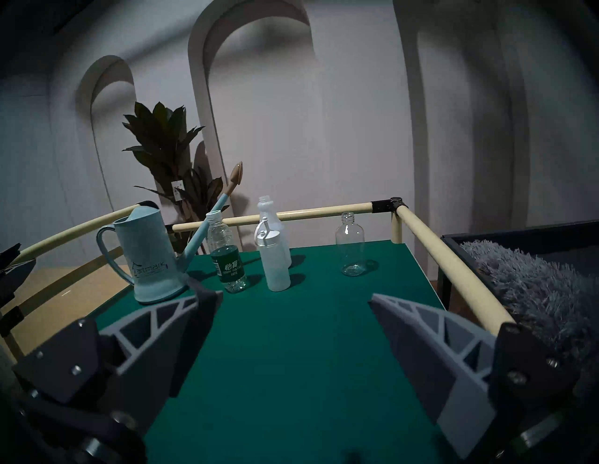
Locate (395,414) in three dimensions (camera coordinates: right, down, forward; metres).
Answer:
(0.106, 0.197, 0.213)

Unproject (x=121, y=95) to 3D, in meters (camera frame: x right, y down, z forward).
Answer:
(-1.494, -1.161, 1.638)

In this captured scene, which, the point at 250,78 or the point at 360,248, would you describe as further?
the point at 250,78

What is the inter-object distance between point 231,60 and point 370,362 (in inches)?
74.55

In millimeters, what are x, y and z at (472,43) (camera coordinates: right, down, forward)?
(1192, -1271, 1157)

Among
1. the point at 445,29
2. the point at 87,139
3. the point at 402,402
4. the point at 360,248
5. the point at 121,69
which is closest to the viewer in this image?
the point at 402,402

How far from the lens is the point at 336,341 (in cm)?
33.2

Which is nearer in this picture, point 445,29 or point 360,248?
point 360,248

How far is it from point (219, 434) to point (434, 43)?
204.0 centimetres

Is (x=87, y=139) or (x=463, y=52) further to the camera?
(x=87, y=139)

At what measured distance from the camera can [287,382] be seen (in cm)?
27.8

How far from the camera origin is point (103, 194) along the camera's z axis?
76.27 inches

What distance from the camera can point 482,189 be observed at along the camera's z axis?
145.2 cm

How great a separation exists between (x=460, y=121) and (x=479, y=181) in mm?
437

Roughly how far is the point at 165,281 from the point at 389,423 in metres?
0.524

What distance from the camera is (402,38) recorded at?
1254 millimetres

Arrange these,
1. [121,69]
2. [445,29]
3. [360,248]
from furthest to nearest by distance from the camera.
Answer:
[121,69] → [445,29] → [360,248]

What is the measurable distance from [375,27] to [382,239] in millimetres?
1300

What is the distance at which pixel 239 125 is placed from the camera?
1.596 m

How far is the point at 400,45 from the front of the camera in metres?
1.111

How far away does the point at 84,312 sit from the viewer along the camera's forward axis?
542mm

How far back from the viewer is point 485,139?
1349 millimetres

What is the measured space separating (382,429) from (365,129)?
1.403m
